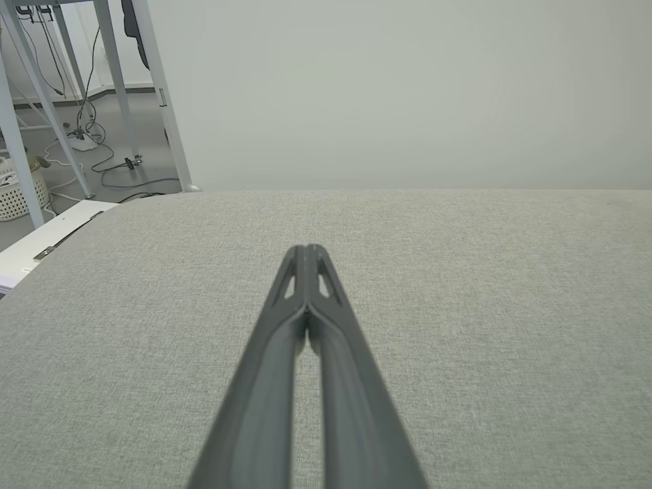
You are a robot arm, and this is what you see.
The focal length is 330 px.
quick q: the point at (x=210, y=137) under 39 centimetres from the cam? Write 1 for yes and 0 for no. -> 0
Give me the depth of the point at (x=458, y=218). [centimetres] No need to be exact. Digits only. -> 39
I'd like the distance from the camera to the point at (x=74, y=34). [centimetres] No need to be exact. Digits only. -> 209
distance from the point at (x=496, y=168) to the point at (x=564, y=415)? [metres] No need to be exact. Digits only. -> 0.55
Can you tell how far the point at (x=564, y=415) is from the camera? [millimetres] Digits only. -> 214
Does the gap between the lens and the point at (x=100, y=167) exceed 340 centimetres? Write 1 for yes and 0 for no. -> 0
